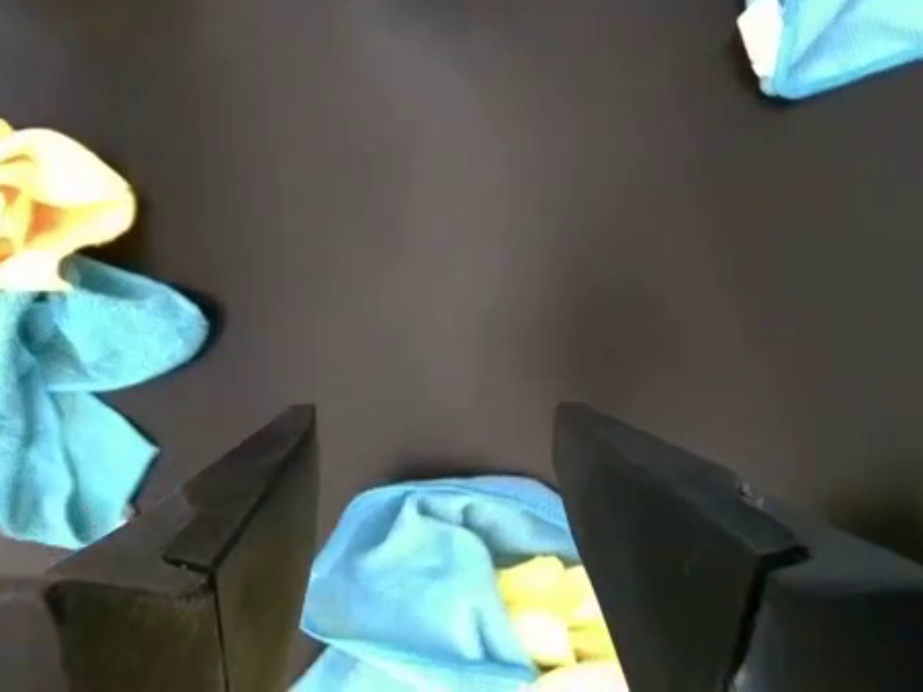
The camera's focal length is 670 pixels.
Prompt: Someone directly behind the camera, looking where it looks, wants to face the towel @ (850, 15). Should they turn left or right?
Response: right

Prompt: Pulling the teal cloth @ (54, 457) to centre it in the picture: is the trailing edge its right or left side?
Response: left

